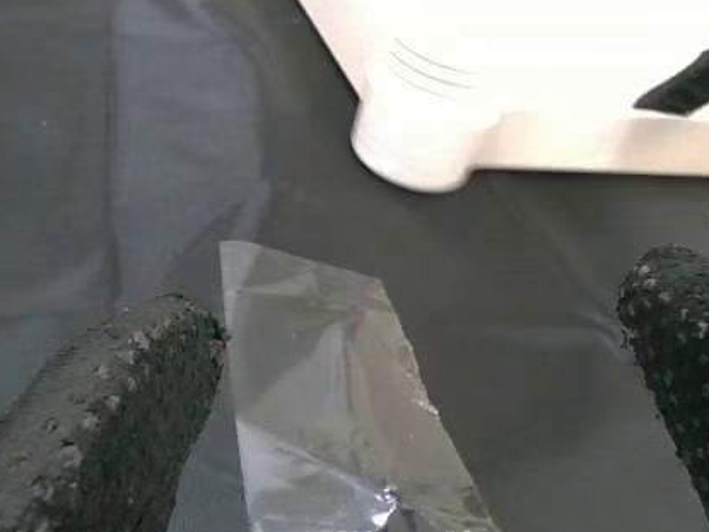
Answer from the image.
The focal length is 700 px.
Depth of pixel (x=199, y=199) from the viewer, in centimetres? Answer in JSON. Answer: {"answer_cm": 24.0}
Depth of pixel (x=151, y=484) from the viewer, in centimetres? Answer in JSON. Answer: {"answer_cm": 7.8}
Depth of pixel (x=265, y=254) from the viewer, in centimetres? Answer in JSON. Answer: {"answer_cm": 22.8}
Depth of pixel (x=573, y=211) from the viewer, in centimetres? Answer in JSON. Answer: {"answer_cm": 29.3}
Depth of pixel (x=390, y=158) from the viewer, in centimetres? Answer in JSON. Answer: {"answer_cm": 26.5}
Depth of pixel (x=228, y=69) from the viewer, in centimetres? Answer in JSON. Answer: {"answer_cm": 30.6}
